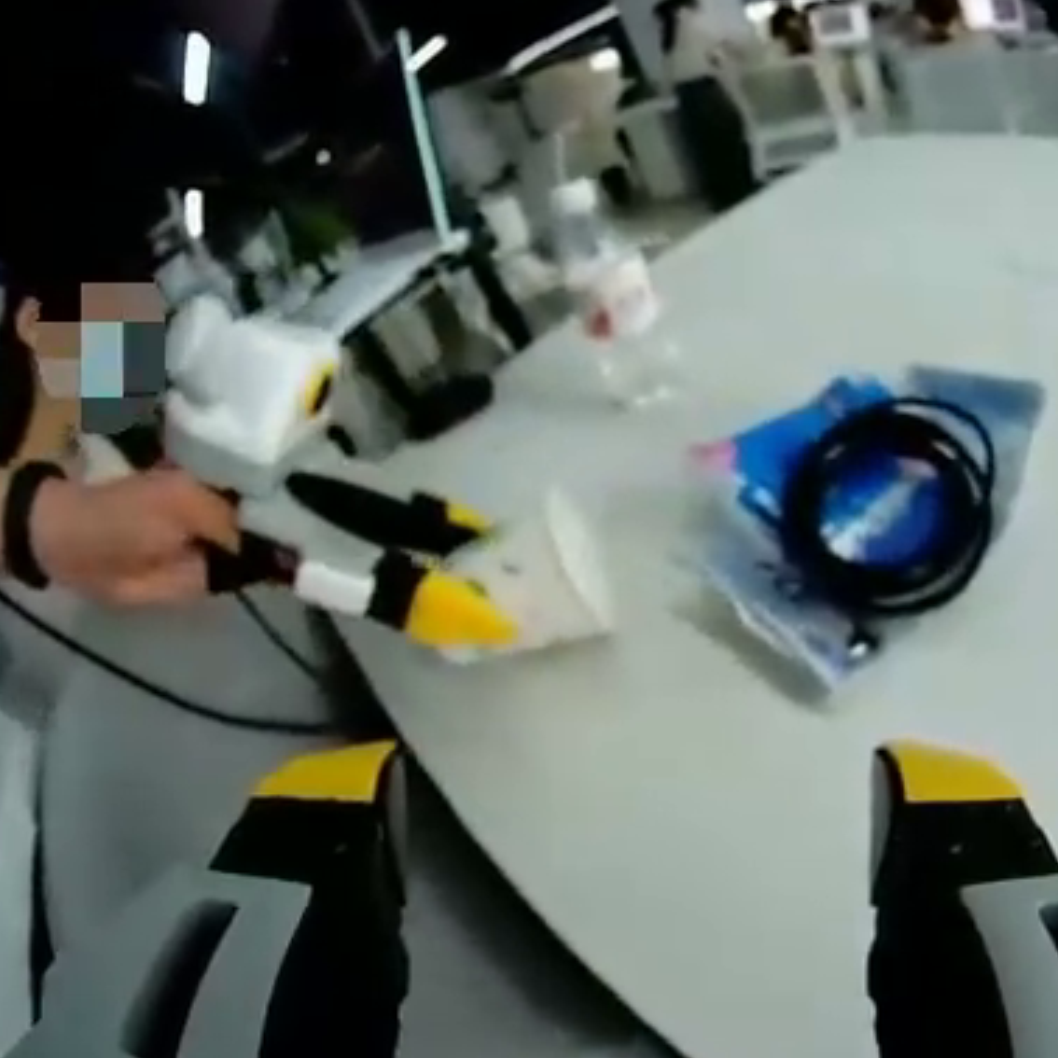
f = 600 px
1. Suppose one were moved onto the camera's line of sight to the other, both keeping their distances. Which of the bottle seen at x=605, y=272 or the paper cup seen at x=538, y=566 would do the blocking?
A: the bottle B: the paper cup
B
2. In a top-to-bottom list of what's in the photo, would the bottle seen at x=605, y=272 be placed ahead of the paper cup?
A: yes B: no
A
